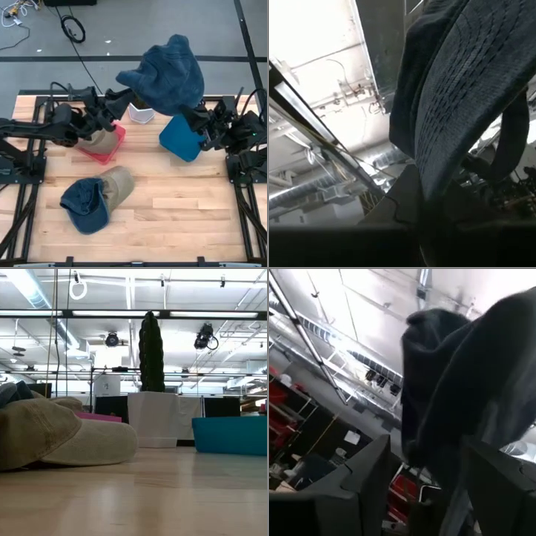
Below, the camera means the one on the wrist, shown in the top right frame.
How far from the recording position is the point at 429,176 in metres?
0.089

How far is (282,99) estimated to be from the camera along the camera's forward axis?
61.74 inches

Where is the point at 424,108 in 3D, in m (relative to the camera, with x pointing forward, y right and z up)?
(0.100, 0.009, 0.010)

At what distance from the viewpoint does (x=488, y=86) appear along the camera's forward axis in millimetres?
73

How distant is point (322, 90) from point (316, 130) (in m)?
1.016

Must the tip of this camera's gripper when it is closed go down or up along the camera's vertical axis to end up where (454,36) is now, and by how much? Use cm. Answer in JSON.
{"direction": "up", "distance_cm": 5.6}

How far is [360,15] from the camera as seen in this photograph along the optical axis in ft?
5.990

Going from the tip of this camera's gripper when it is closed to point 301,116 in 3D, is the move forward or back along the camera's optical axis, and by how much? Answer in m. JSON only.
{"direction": "forward", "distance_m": 1.713}

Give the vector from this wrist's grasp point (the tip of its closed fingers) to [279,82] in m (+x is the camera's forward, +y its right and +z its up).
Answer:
(1.354, -0.766, 0.332)

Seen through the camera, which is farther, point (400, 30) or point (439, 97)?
point (400, 30)

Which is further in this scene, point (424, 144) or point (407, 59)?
point (407, 59)

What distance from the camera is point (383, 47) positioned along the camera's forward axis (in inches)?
88.51

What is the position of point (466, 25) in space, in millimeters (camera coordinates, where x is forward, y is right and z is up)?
(86, 23, 39)

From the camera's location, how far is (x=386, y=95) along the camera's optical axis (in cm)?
302.5

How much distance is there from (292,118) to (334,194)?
12.658 ft

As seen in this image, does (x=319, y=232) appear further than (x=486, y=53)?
No

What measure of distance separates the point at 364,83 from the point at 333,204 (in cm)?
317.8

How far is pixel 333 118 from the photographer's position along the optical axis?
345.1 centimetres

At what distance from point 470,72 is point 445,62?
0.015 meters

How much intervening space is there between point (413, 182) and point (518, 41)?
5.5 cm

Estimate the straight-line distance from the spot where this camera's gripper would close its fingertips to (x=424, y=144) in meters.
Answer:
0.020

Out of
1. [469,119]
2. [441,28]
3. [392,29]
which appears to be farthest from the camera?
[392,29]

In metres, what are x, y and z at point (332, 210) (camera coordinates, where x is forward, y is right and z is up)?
(5.151, -1.502, -1.661)

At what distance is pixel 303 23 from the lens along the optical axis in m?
2.095

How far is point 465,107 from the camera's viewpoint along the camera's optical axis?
7.9 centimetres

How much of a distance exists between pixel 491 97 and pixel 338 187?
5.610 m

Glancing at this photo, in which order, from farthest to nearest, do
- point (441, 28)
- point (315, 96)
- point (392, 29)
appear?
point (315, 96), point (392, 29), point (441, 28)
